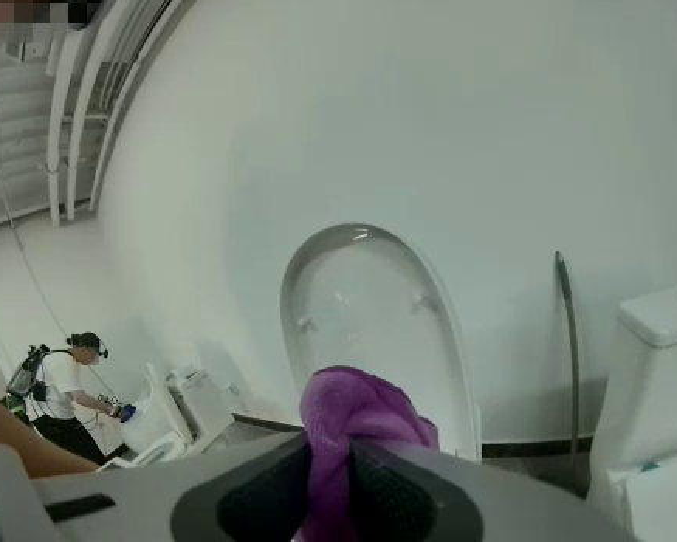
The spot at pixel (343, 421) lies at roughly 8.9 cm from the camera.
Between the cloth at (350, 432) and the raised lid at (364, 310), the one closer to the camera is the cloth.
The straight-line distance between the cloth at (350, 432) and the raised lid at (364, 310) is 38.2 cm.
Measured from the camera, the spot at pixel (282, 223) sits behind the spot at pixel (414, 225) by 21.3 cm.
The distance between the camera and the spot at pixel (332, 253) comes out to 49.0 cm.
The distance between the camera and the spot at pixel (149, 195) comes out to 132.8 cm.
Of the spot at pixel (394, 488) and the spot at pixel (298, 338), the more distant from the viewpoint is the spot at pixel (298, 338).
